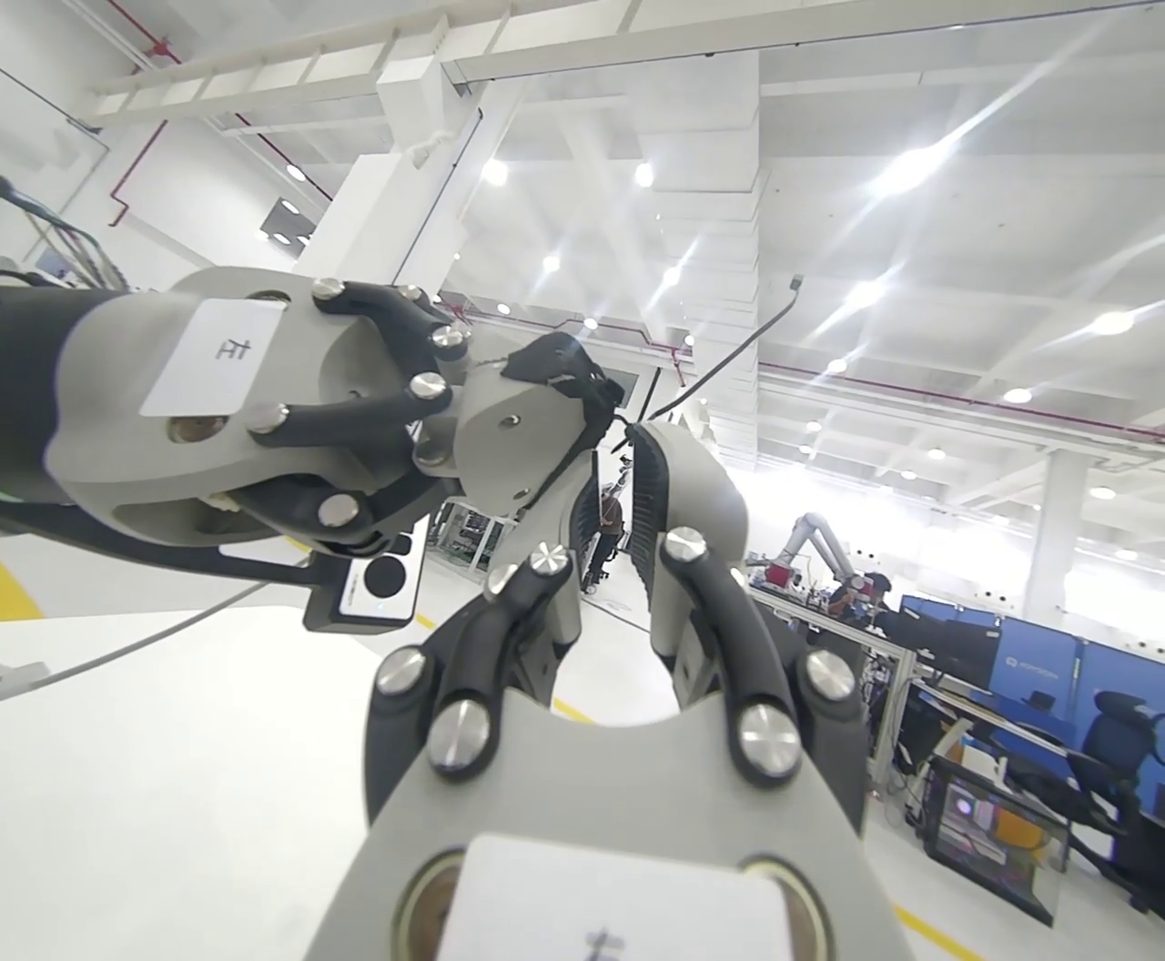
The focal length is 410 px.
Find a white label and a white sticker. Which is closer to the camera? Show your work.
White label: at (528, 899), depth ≈ 4.5 cm
White sticker: at (212, 369), depth ≈ 10.8 cm
Compare the depths: 4.5 < 10.8
Closer: white label
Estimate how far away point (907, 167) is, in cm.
281.6
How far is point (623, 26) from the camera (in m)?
1.848
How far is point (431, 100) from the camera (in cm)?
225.6
